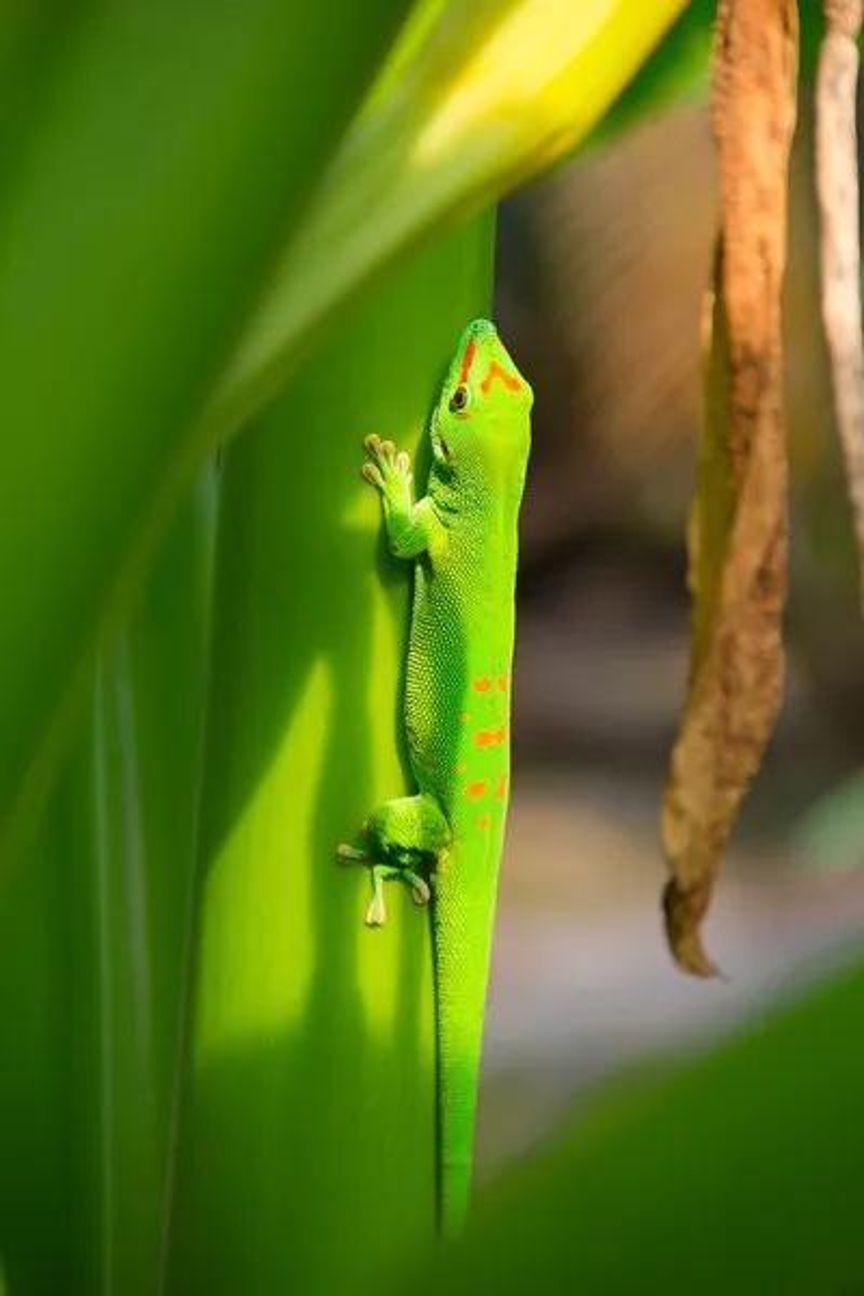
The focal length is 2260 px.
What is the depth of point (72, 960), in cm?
41.2
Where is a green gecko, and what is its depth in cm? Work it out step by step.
Pixel: (454, 709)
Edges: (441, 1234), (480, 320)
Span in the image = √((480 − 441)² + (1234 − 320)²) = 915 px
Physical span ≈ 21.5 cm
Distance = focal length × physical span ÷ span in the image = 2260 × 21.5 ÷ 915 = 53.1 cm
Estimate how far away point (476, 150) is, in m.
0.33
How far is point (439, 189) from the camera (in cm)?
32.8
